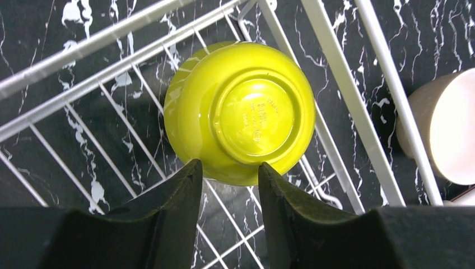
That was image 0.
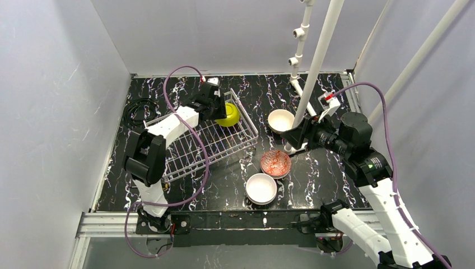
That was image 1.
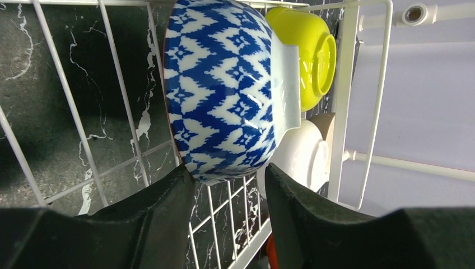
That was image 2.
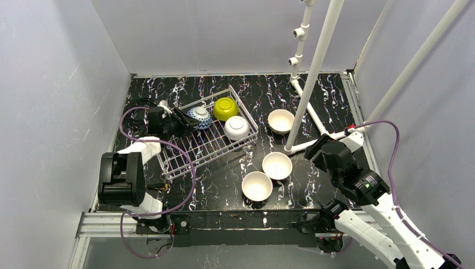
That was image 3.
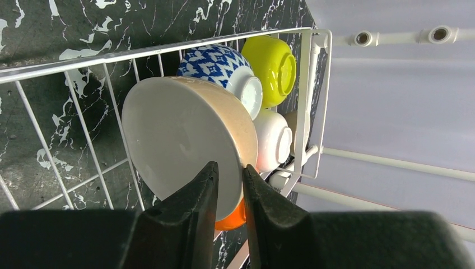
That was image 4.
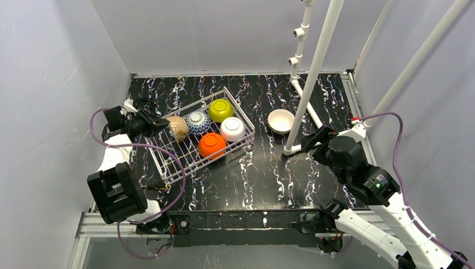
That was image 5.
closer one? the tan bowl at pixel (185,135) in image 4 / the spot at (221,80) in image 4 The tan bowl at pixel (185,135) in image 4
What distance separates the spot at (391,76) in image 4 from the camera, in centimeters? 87.3cm
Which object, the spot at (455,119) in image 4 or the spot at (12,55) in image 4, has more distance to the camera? The spot at (455,119) in image 4
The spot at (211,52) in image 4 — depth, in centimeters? 23.5cm
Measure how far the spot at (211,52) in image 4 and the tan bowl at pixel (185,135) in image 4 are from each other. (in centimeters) 10.0cm
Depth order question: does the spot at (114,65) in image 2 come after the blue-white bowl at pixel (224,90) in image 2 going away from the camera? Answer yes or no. Yes
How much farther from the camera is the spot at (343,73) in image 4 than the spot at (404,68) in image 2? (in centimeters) 20.7cm
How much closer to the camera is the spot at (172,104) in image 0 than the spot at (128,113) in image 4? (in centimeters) 2.7cm
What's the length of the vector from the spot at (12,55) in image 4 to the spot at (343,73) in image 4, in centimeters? 100.8cm
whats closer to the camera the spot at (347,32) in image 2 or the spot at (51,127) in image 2 The spot at (51,127) in image 2
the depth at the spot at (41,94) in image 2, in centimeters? 13.7cm
